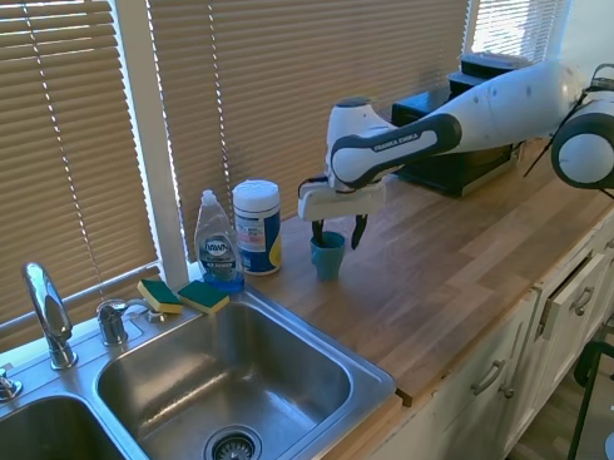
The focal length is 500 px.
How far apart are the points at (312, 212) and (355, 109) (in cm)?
23.8
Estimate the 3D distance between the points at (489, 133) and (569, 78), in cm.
13.0
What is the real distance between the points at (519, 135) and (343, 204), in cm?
41.8
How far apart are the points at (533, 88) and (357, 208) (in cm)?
47.2
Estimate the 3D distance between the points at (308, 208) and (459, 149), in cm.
36.5
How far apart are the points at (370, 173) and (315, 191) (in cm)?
19.4
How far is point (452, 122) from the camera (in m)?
0.798
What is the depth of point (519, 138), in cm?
78.9
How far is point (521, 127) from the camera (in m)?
0.764
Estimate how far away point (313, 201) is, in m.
1.083
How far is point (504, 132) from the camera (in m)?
0.783
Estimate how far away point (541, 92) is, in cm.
72.7
